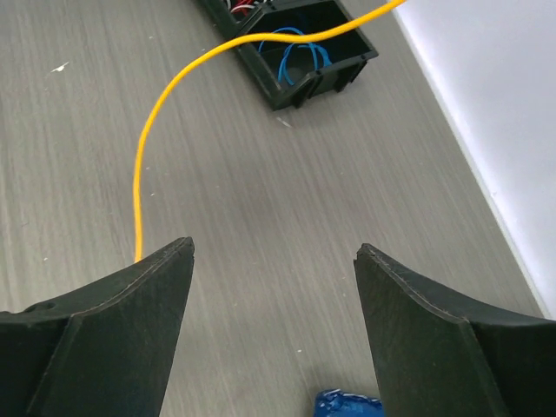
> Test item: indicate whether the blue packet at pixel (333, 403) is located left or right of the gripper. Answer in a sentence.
The blue packet at pixel (333, 403) lies to the gripper's right.
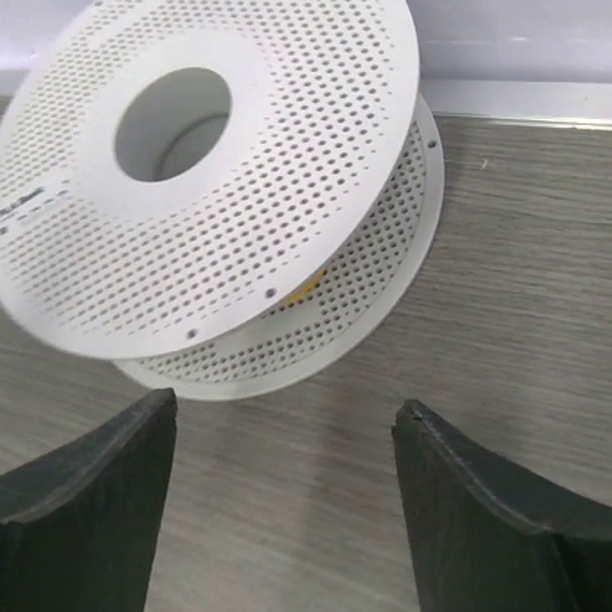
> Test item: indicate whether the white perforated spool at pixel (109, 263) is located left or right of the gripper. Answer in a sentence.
The white perforated spool at pixel (109, 263) lies to the gripper's left.
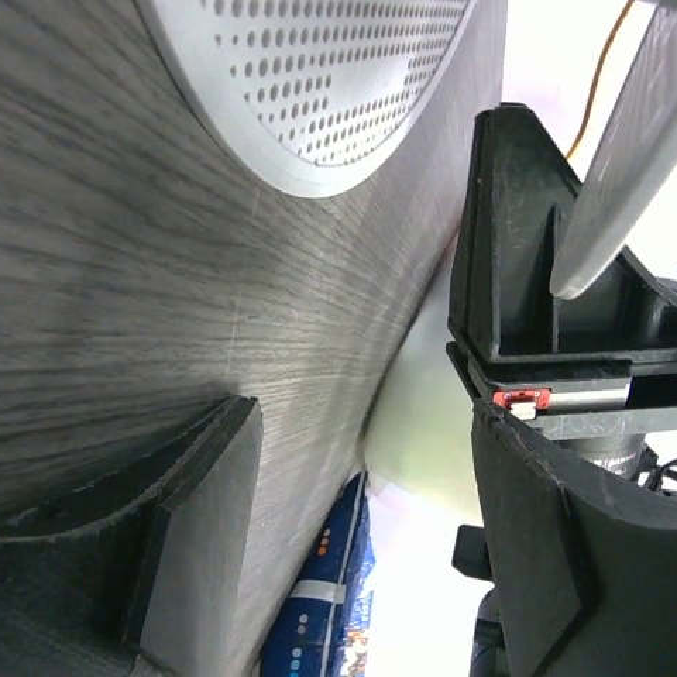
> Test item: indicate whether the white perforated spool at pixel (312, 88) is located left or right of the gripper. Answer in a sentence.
The white perforated spool at pixel (312, 88) lies to the gripper's left.
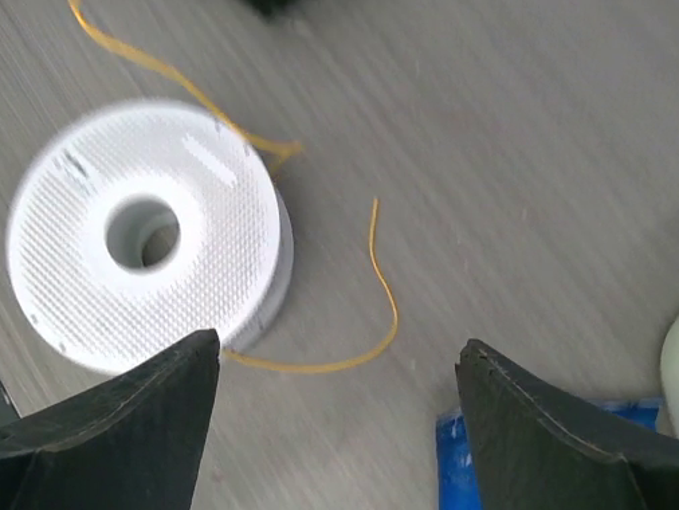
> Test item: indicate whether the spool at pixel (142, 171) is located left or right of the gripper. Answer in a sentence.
The spool at pixel (142, 171) lies to the gripper's left.
